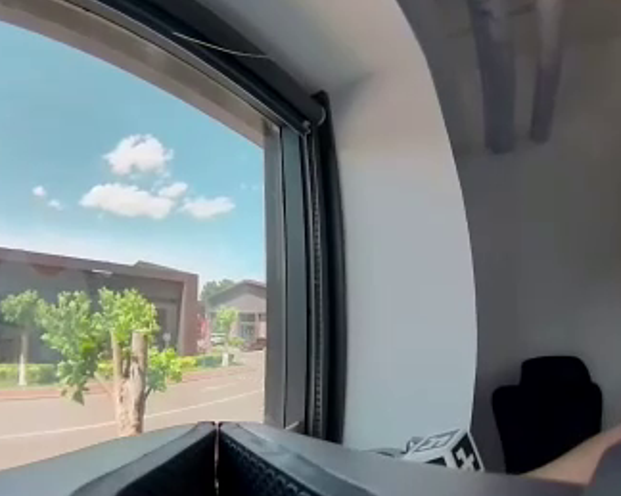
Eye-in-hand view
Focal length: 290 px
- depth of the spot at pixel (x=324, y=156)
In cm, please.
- about 72.4 centimeters
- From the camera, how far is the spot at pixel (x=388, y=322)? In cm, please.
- about 59.8 centimeters
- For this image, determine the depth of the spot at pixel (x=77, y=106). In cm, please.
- about 31.8 centimeters
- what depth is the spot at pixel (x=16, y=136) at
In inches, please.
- about 9.4 inches
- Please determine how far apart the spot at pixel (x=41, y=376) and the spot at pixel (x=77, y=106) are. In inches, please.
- about 15.4 inches
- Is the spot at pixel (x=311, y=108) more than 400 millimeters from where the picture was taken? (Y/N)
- Y
